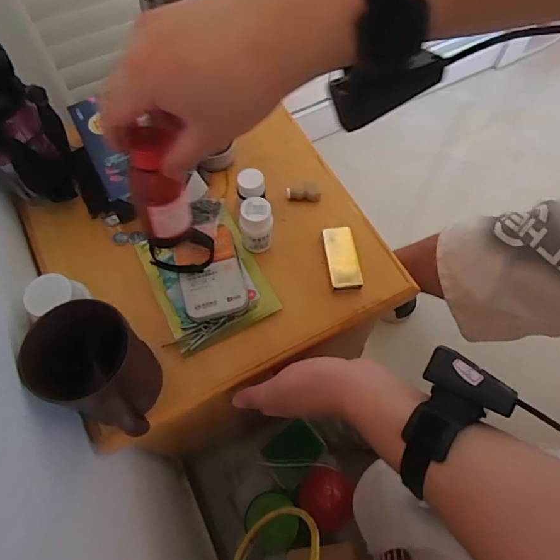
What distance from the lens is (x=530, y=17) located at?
0.24m

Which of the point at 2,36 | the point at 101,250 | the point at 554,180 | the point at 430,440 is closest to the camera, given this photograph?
the point at 430,440

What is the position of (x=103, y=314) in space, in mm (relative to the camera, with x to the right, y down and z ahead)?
(-142, 27, 355)

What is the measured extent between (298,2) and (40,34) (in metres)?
0.68

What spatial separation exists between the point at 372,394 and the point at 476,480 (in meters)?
0.10

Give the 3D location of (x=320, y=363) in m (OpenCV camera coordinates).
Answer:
(0.038, 0.077, 0.405)

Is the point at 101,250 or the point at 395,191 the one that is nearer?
the point at 101,250

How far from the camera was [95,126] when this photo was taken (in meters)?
0.52

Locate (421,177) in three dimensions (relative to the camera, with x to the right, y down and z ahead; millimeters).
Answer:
(384, -277, 1200)

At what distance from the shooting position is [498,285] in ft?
2.06

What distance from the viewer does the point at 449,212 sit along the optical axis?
118.3 centimetres

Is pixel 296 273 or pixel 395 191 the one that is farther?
pixel 395 191

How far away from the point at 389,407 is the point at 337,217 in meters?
0.24

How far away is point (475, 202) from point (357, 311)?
874 mm

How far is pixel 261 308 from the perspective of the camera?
1.524 ft

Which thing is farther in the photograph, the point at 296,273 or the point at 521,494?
the point at 296,273

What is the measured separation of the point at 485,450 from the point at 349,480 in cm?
39.0

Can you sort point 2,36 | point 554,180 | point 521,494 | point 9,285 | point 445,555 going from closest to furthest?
point 521,494, point 445,555, point 9,285, point 2,36, point 554,180

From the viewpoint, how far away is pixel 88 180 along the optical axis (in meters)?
0.54

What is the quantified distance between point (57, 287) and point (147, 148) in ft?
0.51

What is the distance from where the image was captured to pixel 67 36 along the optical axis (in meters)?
0.73

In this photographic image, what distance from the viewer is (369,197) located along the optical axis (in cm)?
119.8

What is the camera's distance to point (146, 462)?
0.60 m
